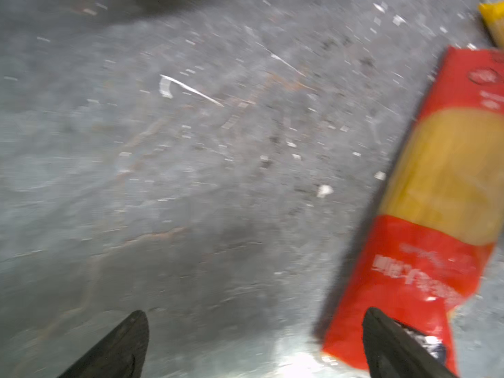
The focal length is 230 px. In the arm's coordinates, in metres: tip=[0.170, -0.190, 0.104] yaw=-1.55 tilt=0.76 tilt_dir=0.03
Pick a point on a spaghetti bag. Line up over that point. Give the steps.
Spaghetti bag: pixel (458, 177)
Where the gripper would land: (257, 299)
Offset right in the image ≈ 0.159 m
Offset up in the image ≈ 0.085 m
Image right, in the arm's axes = (cos(yaw), sin(yaw)) = (cos(-1.55), sin(-1.55)) = (0.021, -1.000)
Image up, in the arm's axes = (-sin(yaw), cos(yaw)) = (1.000, 0.021)
Move = offset right × image right + offset up × image up = 0.159 × (0.021, -1.000) + 0.085 × (1.000, 0.021) = (0.088, -0.157) m
Target = tip + move = (0.170, -0.190) + (0.088, -0.157) = (0.258, -0.347) m
Length of the move = √(0.088² + (-0.157)²) = 0.180 m
Lined up before moving (within 0.02 m)? 0.180 ≥ 0.02, so no
